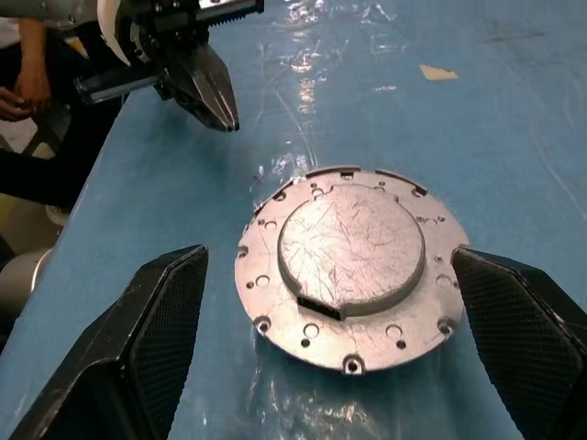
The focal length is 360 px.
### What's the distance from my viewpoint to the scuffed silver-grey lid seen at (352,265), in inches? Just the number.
5.4

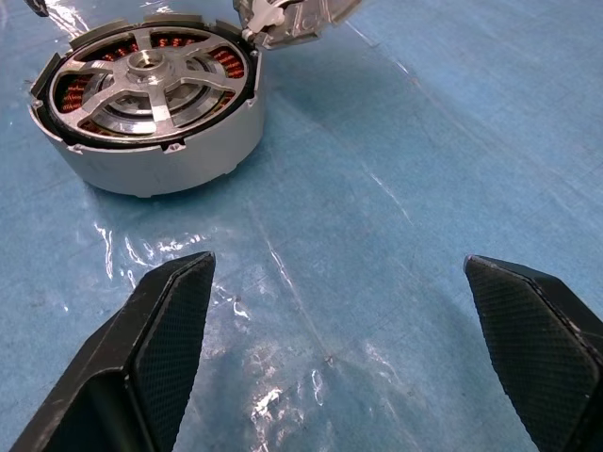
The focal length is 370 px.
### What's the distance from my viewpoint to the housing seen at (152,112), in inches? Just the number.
5.8

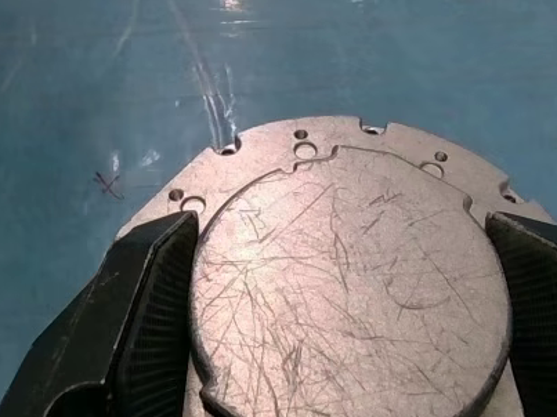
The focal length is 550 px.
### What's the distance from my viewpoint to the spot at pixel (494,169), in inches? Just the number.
4.5

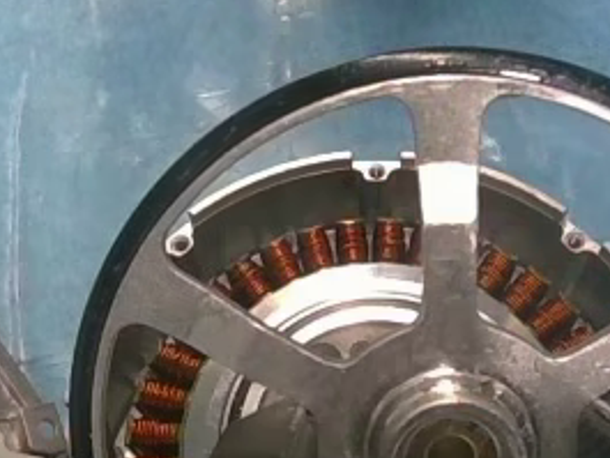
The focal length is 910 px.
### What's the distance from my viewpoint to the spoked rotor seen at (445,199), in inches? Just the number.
3.9

